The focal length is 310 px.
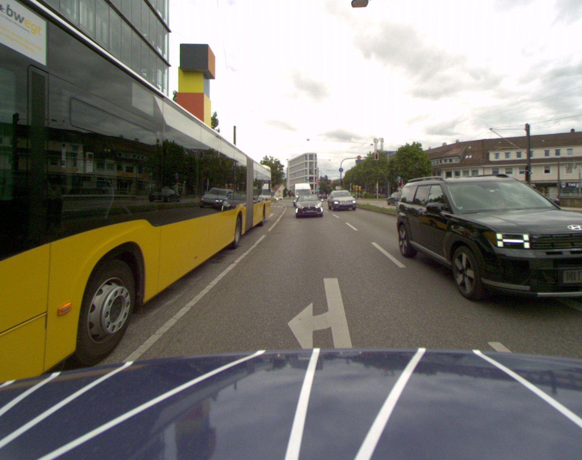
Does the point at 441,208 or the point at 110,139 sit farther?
the point at 441,208

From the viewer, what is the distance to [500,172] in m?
53.8

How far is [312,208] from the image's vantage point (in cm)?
1884

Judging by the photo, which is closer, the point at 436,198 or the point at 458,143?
the point at 436,198

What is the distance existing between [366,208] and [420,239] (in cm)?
1965

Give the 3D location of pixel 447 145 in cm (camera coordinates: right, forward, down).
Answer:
(3580, 6578, -1892)

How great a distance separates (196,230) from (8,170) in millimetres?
3411

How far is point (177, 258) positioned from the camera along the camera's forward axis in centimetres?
474

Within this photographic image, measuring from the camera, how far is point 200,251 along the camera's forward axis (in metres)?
5.75

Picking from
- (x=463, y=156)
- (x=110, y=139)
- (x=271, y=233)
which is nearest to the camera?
(x=110, y=139)

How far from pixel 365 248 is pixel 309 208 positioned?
10.0 m

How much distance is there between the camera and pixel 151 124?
3659mm

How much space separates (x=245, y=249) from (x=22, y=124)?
769 cm

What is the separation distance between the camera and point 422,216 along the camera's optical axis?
18.9ft

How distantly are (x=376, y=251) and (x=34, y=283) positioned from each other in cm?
741

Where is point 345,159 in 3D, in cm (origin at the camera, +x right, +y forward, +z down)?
(745, 3977, -921)

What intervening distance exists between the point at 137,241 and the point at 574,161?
66.7 metres

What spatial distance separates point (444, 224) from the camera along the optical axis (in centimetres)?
475

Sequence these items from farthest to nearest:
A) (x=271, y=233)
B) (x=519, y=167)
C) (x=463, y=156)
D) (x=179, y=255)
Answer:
(x=463, y=156) → (x=519, y=167) → (x=271, y=233) → (x=179, y=255)

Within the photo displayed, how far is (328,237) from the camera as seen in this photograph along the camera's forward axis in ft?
37.2

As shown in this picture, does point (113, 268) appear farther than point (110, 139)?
No

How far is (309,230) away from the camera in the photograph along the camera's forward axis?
44.6 feet

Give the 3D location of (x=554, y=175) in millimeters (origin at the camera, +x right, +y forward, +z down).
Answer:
(45896, 49454, -9216)
